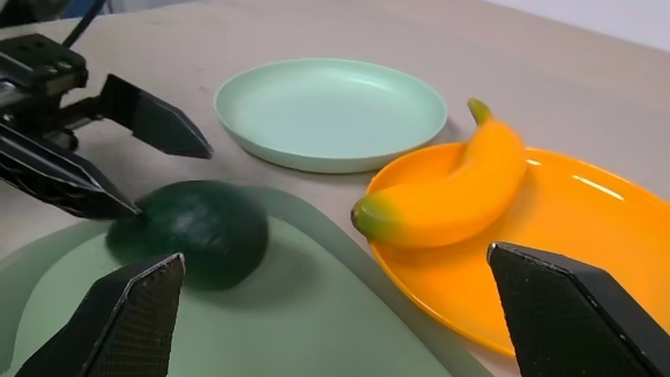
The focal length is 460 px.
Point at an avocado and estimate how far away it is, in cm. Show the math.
Position in the image: (198, 233)
Opposite edges: (141, 212), (265, 253)
Apparent span = √((265 − 141)² + (253 − 212)²) = 131 px
Physical span ≈ 6.3 cm
Depth = focal length × physical span ÷ apparent span = 460 × 6.3 ÷ 131 = 22.1 cm
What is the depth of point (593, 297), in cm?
7.0
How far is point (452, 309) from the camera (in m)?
0.231
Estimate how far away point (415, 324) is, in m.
0.223
